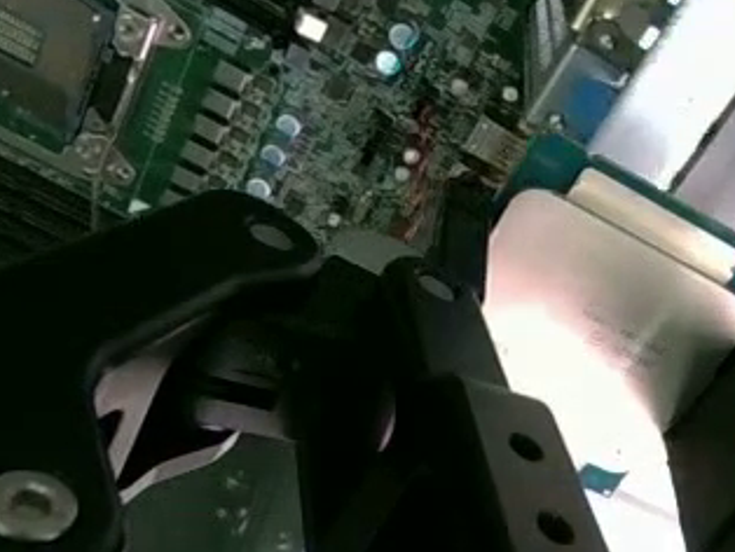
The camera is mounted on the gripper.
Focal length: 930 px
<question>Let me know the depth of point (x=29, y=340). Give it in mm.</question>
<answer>85 mm</answer>
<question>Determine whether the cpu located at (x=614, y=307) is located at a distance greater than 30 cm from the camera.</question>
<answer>no</answer>
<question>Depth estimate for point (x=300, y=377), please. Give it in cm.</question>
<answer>10.8 cm</answer>
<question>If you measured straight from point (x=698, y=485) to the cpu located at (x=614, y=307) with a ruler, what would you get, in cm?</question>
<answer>3.0 cm</answer>
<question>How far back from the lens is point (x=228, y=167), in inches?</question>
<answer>13.3 in</answer>
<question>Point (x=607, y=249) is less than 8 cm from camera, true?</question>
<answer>no</answer>
